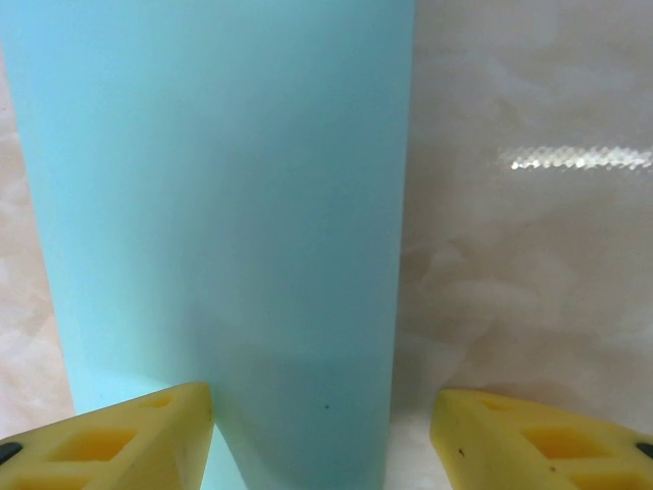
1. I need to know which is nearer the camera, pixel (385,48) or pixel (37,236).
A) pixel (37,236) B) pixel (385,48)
B)
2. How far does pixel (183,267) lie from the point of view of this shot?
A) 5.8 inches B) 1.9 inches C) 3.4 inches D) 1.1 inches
C)
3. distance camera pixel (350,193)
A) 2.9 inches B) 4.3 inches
A)
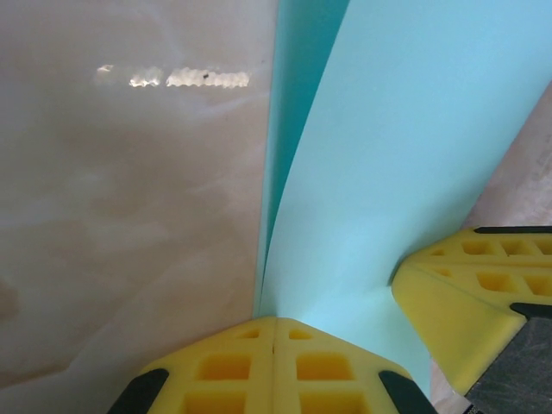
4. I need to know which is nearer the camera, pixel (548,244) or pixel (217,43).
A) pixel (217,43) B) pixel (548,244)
A)
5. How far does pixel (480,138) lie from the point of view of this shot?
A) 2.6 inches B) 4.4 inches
B)
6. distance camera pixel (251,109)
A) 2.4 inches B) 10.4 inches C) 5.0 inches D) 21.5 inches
A)
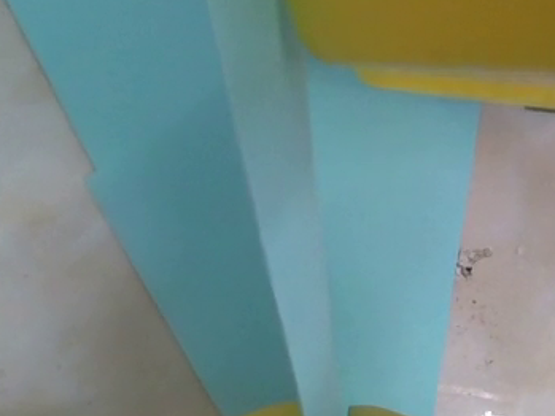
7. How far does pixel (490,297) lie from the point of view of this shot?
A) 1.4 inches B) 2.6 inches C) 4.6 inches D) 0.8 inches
C)
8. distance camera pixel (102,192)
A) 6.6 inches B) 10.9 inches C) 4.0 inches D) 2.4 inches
C)
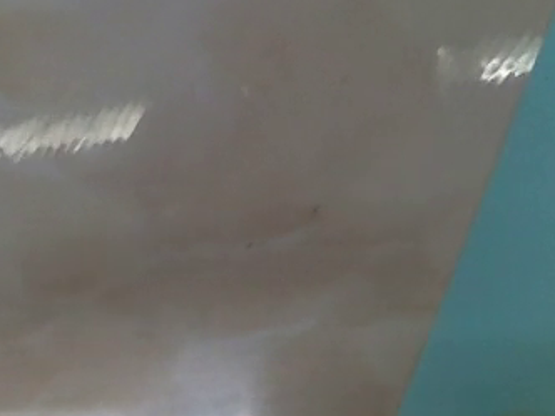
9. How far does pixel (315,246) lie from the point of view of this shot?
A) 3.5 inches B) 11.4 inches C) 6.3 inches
A)
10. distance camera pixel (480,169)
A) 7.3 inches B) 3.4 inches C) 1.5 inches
B)
